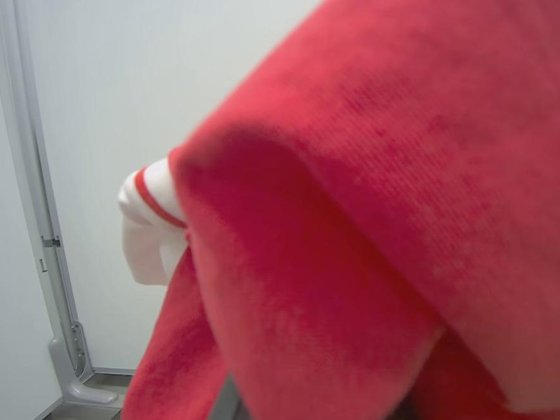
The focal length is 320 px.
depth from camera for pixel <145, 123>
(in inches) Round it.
33 inches
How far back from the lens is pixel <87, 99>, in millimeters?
841 millimeters
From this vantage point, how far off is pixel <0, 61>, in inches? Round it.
30 inches
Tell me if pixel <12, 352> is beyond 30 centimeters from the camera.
yes
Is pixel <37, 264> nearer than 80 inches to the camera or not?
yes
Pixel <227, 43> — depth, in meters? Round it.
0.75 meters
